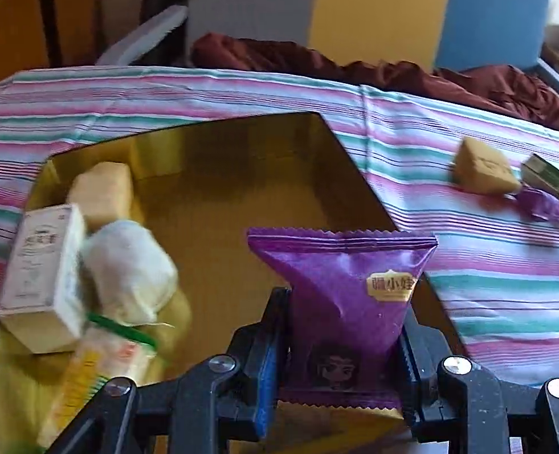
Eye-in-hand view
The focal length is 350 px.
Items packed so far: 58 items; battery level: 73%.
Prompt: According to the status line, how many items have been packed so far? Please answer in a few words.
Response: 58 items

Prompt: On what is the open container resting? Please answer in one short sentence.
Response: The open container is resting on a striped cloth.

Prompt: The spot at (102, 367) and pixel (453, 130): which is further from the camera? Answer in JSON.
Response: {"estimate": "pixel (453, 130)"}

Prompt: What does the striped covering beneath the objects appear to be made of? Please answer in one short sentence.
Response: The striped covering appears to be made of fabric.

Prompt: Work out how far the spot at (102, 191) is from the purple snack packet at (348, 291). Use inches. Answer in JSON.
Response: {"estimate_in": 10.0}

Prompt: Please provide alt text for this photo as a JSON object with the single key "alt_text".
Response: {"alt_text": "A black robotic gripper holds a purple packet over an open gold-coloured container on a striped cloth."}

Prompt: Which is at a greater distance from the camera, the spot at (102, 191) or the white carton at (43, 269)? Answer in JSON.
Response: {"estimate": "spot at (102, 191)"}

